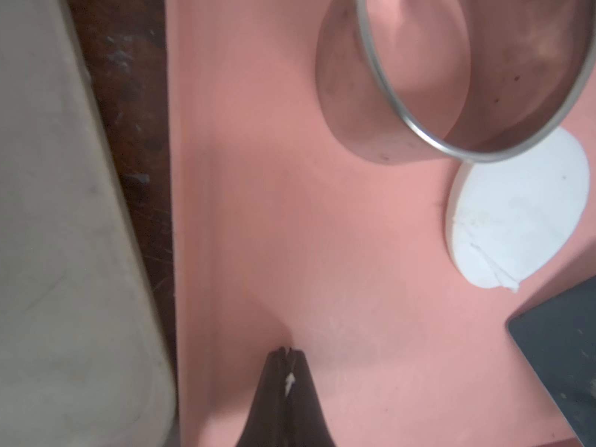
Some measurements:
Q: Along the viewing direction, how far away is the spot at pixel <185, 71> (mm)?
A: 70 millimetres
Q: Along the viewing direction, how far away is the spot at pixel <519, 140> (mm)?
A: 68 millimetres
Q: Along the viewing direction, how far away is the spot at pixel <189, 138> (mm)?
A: 74 millimetres
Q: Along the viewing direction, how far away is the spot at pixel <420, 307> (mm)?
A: 110 millimetres
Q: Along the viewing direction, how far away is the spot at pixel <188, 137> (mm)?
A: 74 millimetres
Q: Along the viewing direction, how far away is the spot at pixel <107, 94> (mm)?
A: 74 millimetres
